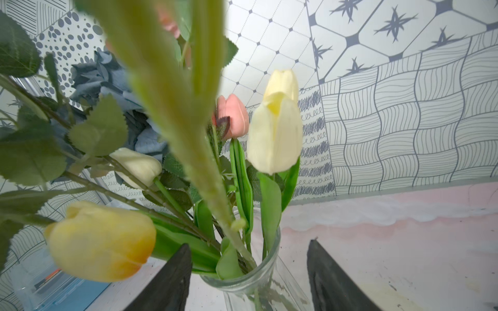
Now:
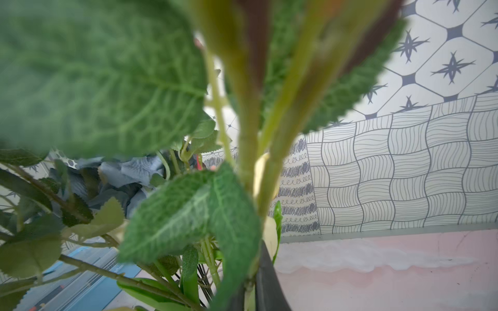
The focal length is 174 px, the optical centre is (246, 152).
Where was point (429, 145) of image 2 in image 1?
[464, 86]
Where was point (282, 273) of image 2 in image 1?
[297, 231]
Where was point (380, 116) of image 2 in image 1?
[406, 56]
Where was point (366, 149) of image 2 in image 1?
[389, 98]
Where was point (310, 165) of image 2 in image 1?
[326, 120]
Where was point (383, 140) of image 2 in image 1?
[408, 85]
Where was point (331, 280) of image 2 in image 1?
[349, 234]
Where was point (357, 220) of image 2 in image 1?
[375, 178]
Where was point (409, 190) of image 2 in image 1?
[436, 141]
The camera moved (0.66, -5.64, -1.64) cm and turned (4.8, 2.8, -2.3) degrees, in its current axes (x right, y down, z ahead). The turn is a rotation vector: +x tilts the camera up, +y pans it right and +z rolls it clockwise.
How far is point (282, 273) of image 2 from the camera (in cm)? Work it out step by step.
Match in image 1: (297, 231)
Lens distortion: small, but non-square pixels can throw off triangulation
Depth by eye: about 39.9 cm
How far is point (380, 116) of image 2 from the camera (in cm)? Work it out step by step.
Match in image 1: (406, 56)
Lens distortion: small, but non-square pixels can throw off triangulation
Depth by eye: about 36.9 cm
